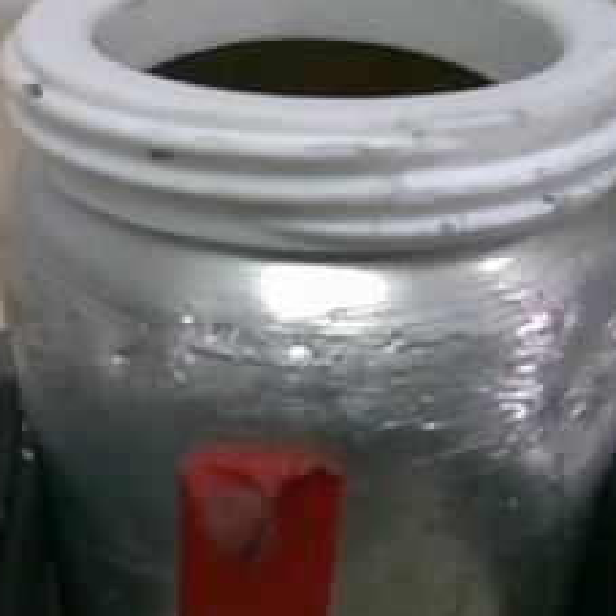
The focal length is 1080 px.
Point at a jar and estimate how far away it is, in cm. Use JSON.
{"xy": [375, 280], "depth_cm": 5.9}
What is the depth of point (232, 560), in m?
0.061
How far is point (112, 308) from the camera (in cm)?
6.2
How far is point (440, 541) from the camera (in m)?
0.063
